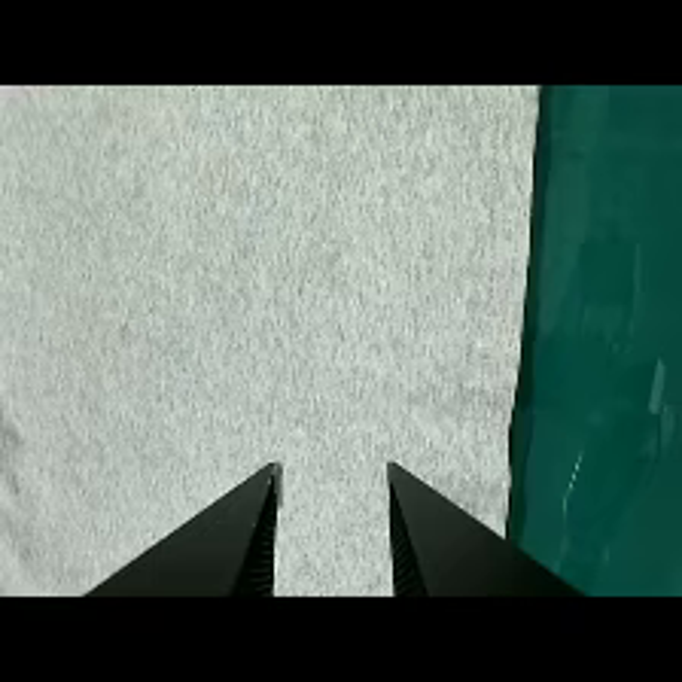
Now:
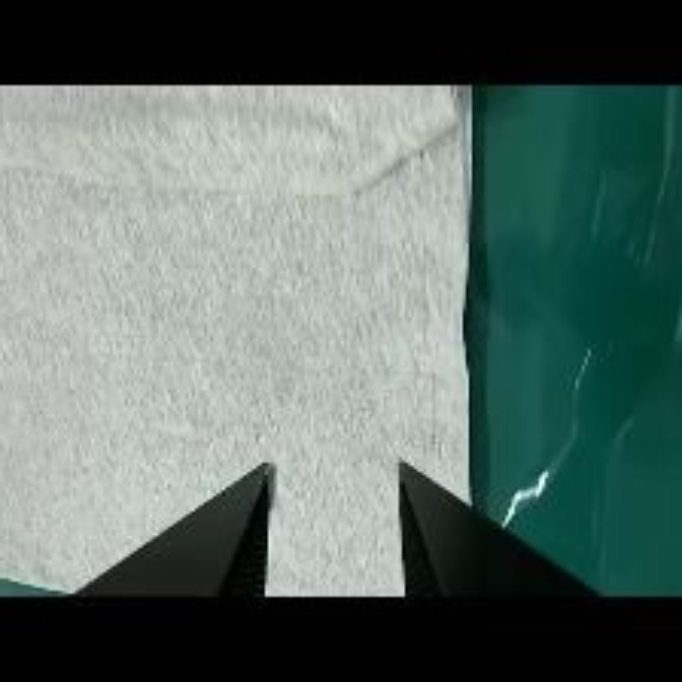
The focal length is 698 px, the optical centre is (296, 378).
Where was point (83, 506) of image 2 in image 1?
hidden
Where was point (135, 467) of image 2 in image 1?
hidden
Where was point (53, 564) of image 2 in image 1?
hidden
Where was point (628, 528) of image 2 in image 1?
out of view
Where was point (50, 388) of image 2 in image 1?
[205, 407]
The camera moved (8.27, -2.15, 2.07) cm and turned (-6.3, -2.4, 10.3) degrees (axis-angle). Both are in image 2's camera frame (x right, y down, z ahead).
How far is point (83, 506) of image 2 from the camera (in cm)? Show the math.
In image 1: hidden, so can't triangulate
Depth ≈ 33.8 cm
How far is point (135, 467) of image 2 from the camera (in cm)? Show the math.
In image 1: hidden, so can't triangulate
Depth ≈ 31.9 cm
